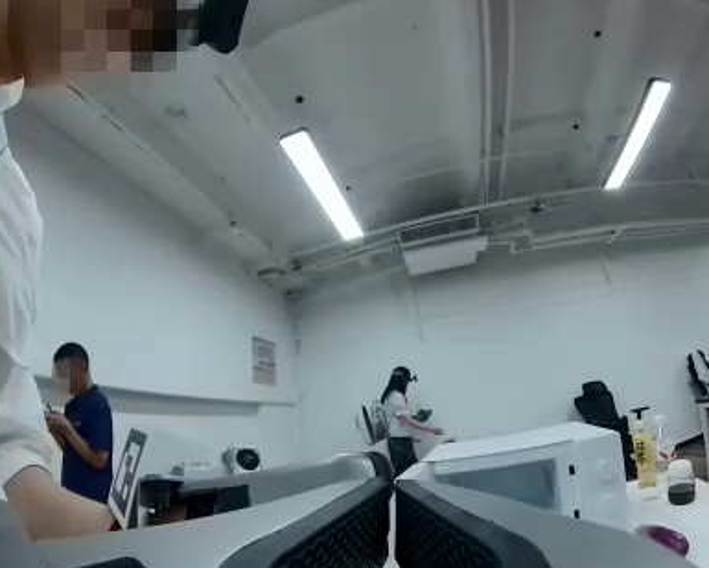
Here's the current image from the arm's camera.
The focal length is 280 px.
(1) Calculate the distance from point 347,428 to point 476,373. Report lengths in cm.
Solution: It's about 172 centimetres.
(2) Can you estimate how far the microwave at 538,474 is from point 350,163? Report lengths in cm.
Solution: 276 centimetres or so.
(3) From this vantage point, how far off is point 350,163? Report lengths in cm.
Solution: Estimated at 267 centimetres.
